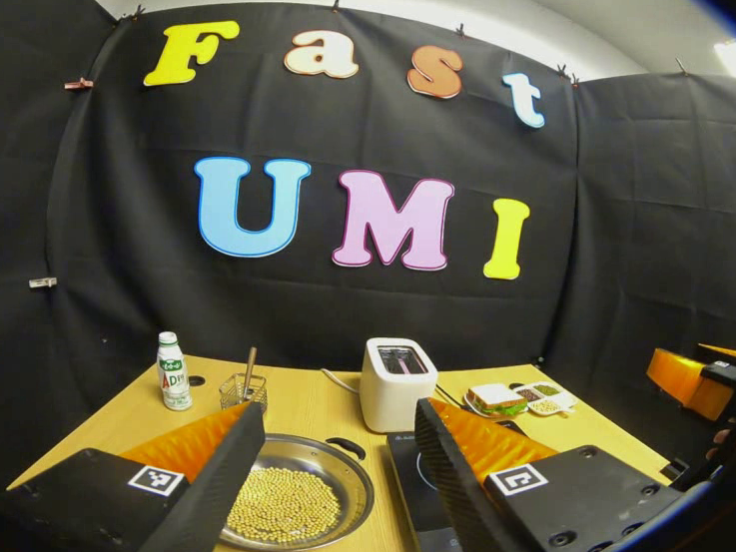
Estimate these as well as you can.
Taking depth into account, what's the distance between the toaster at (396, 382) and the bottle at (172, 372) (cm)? 45.0 centimetres
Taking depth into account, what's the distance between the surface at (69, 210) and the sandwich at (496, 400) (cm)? 133.4 centimetres
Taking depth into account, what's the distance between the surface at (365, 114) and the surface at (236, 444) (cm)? 98.4 centimetres
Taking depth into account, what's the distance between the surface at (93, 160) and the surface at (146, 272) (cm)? 46.7 centimetres
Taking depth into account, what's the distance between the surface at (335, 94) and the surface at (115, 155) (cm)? 71.9 centimetres
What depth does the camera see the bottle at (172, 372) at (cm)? 53.9 centimetres
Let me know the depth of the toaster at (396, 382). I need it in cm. 56.0 centimetres
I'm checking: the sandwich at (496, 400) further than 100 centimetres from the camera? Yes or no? no
